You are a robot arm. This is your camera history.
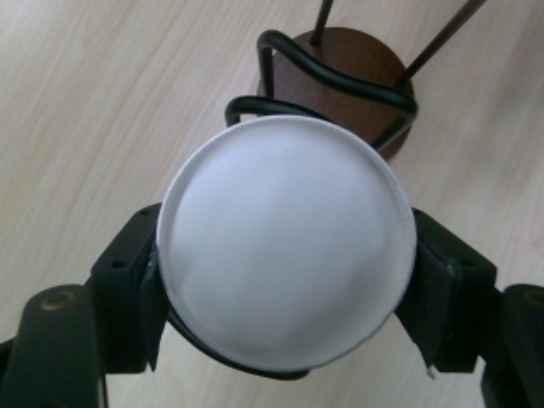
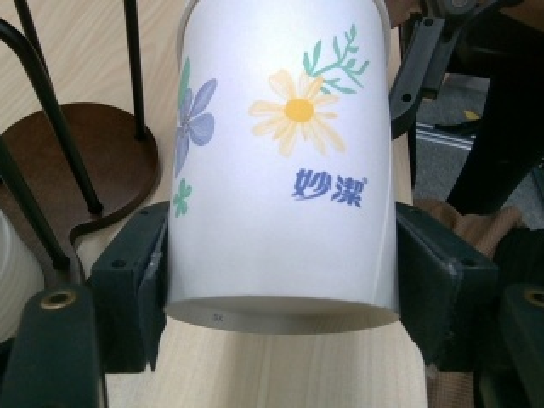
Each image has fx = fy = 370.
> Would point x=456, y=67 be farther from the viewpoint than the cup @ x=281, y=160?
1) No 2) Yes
2
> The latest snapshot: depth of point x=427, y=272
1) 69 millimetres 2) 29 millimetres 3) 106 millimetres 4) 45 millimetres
1
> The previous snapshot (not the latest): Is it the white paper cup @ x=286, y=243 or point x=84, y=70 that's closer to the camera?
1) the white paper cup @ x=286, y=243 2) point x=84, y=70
1
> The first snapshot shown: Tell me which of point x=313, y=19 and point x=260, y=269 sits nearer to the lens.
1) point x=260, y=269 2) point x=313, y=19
1
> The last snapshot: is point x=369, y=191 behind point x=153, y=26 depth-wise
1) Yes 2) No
2
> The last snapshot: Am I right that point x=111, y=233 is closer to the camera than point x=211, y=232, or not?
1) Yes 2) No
2
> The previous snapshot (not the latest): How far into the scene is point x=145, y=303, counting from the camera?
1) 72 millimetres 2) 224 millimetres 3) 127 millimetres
1
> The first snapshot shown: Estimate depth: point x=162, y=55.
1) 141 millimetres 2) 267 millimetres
2
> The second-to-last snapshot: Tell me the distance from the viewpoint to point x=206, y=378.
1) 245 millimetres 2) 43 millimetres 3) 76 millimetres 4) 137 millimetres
1
